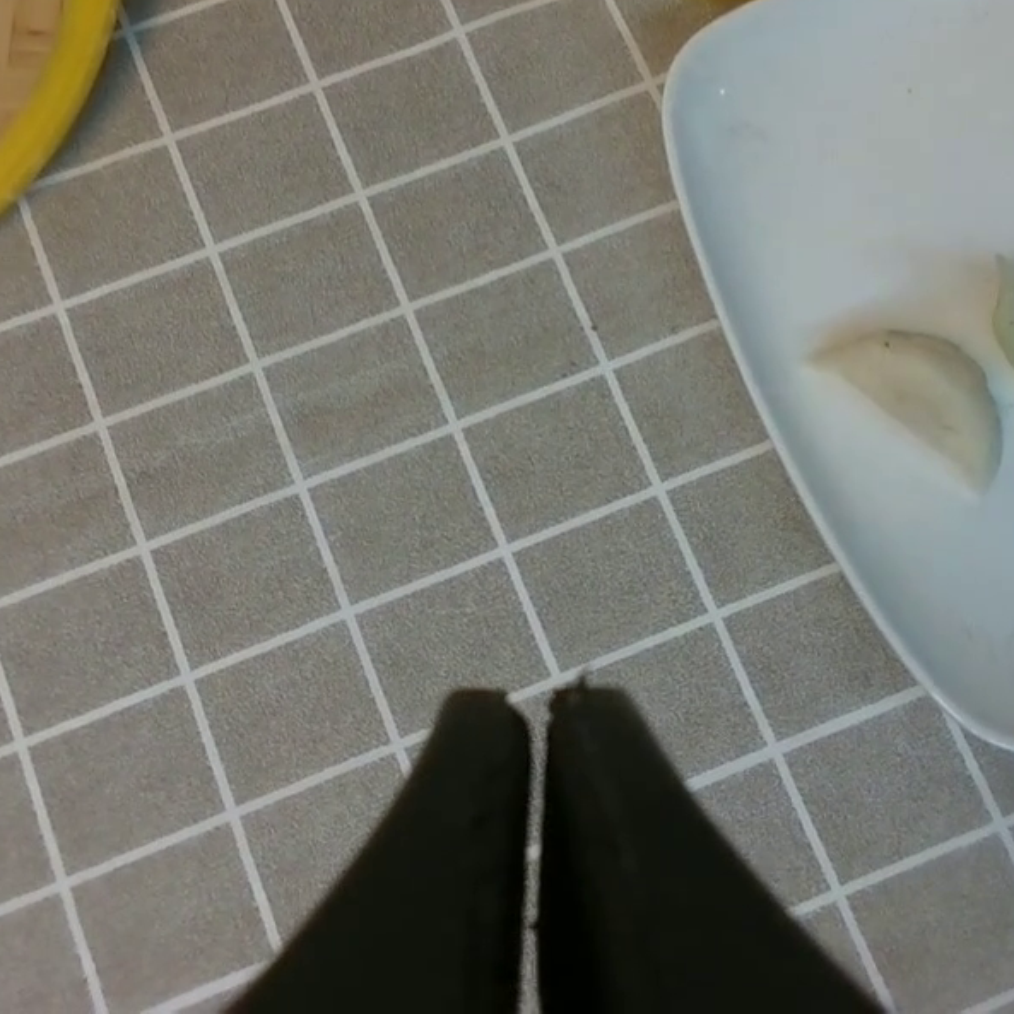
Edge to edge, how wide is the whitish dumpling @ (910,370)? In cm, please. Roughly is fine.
3 centimetres
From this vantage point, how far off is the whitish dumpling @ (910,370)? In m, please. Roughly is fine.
0.43 metres
